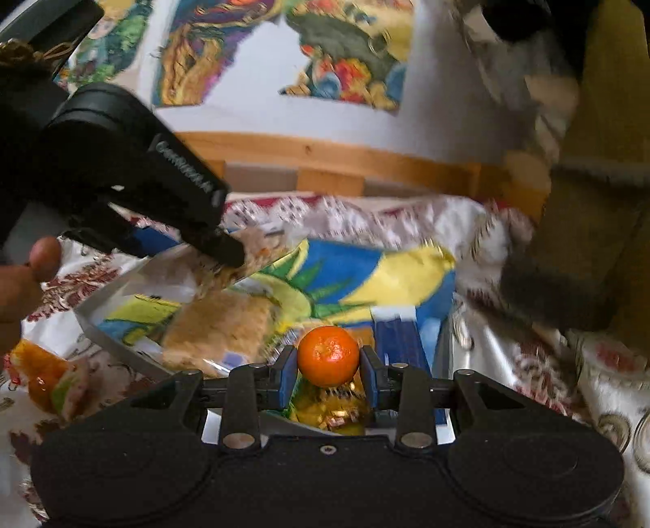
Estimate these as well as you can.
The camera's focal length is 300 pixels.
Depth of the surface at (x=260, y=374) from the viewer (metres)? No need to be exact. approximately 0.10 m
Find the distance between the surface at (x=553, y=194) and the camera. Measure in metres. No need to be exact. approximately 0.18 m
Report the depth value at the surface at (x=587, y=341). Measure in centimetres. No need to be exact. approximately 18 cm
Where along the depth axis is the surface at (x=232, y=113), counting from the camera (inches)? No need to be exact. approximately 21 in
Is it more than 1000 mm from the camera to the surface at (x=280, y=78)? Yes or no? no
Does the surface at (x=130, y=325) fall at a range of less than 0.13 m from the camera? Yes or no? no
